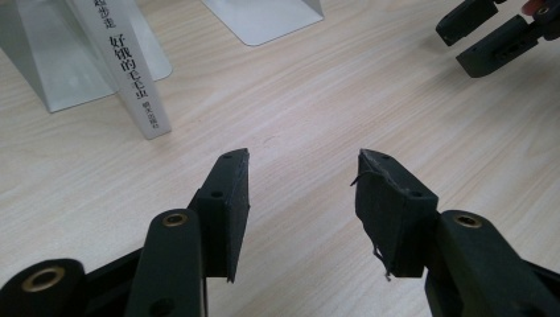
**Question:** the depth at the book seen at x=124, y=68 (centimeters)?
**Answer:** Around 13.4 centimeters.

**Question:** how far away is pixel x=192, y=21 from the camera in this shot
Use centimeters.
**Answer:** Its depth is about 24.8 centimeters.

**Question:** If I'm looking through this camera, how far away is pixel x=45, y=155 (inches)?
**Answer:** Estimated at 6.7 inches.

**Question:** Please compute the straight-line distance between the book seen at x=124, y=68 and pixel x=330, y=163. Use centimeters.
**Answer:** I'd say 12.8 centimeters.

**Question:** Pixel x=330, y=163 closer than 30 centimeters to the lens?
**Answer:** yes

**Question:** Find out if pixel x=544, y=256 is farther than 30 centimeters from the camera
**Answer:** no

